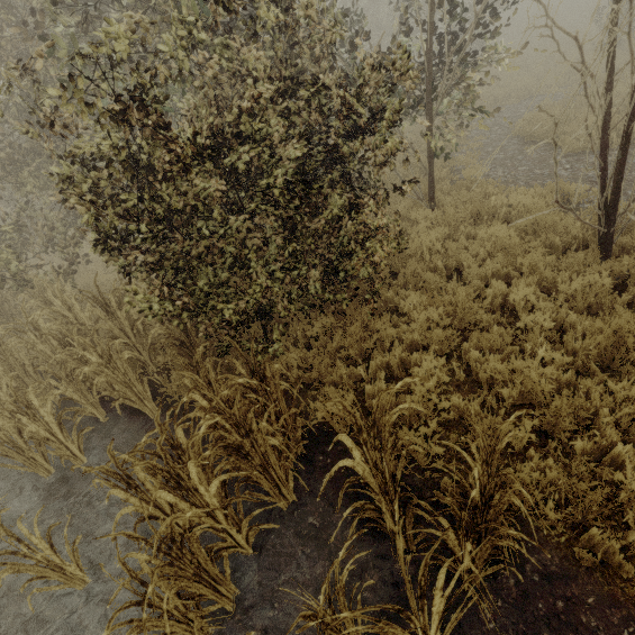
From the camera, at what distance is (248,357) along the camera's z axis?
5495 millimetres

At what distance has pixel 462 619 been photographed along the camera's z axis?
9.50 ft

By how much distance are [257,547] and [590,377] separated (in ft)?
14.1

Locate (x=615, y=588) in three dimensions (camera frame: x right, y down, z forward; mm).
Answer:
(2341, 2129, 2800)

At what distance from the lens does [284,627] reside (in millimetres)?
3166

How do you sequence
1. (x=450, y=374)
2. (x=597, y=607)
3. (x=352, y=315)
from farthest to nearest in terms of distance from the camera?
(x=352, y=315) → (x=450, y=374) → (x=597, y=607)

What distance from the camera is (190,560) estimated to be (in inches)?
116

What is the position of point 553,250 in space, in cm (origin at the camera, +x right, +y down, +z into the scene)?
(423, -121, 640)

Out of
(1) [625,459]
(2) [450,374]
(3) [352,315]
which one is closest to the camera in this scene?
(1) [625,459]

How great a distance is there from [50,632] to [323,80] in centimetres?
656

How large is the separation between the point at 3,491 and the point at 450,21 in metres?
11.3

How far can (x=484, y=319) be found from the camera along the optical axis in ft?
17.3

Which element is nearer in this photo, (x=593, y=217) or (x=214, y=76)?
(x=214, y=76)

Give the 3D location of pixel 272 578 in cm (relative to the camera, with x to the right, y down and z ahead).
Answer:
(-44, 253, 349)

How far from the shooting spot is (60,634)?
3594mm

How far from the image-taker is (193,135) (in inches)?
132

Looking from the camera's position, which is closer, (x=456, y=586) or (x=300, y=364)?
(x=456, y=586)

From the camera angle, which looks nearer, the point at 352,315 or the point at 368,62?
the point at 368,62

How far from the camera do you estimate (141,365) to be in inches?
266

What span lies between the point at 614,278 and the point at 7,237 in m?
12.1

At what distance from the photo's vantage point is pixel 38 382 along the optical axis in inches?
193

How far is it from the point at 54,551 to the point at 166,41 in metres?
4.68

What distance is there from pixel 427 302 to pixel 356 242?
1451 mm
